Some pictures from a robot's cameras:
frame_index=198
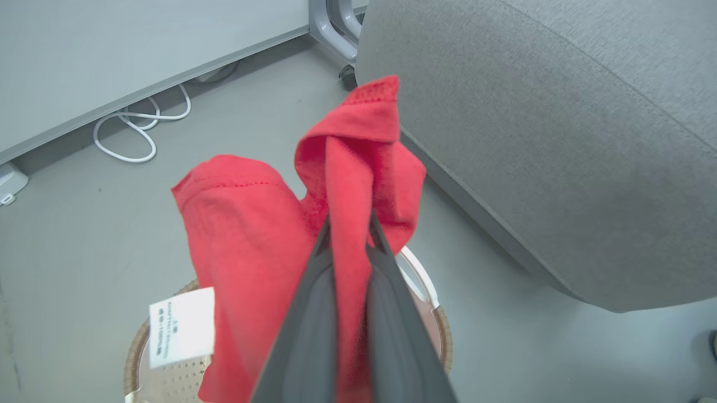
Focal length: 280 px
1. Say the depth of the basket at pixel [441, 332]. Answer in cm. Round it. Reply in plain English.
Around 28 centimetres.
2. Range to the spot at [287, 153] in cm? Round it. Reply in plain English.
It's about 55 centimetres away.
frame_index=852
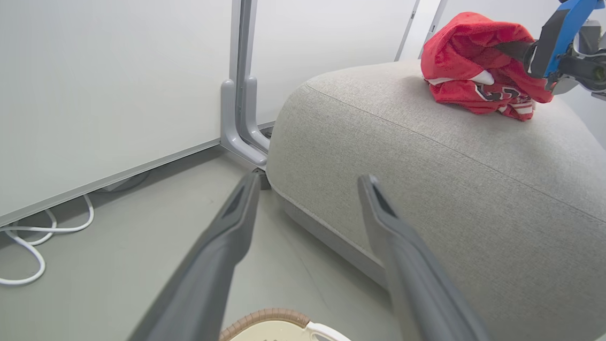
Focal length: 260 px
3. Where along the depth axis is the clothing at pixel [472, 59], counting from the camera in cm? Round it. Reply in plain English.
I'd estimate 33 centimetres.
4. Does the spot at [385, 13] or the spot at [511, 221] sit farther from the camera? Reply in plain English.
the spot at [385, 13]
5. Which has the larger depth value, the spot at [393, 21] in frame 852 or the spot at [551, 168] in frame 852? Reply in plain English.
It would be the spot at [393, 21] in frame 852.
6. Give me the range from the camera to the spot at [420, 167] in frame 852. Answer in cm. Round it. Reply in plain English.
33 centimetres from the camera.
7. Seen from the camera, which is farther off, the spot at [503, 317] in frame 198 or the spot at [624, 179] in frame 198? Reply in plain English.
That would be the spot at [503, 317] in frame 198.
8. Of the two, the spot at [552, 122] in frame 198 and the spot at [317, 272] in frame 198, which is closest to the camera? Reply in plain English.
Going with the spot at [317, 272] in frame 198.
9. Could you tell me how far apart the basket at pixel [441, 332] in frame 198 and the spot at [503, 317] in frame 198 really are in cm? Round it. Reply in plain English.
Around 22 centimetres, point to point.
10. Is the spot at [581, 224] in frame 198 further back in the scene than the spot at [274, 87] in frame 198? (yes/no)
no
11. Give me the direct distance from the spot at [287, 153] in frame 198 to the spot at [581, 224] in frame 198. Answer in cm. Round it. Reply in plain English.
Around 48 centimetres.
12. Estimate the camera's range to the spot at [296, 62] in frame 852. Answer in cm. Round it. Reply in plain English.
Roughly 82 centimetres from the viewpoint.
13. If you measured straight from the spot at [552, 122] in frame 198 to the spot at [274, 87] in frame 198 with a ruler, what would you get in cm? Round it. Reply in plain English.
About 57 centimetres.
